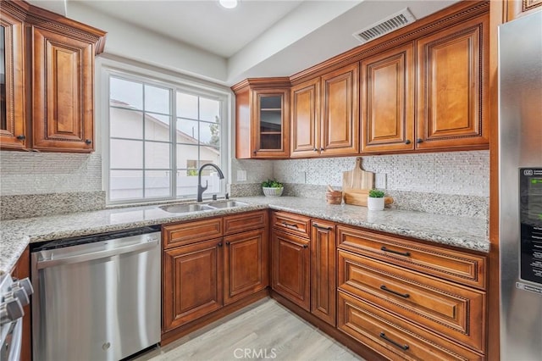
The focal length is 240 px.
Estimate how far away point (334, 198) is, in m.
2.408
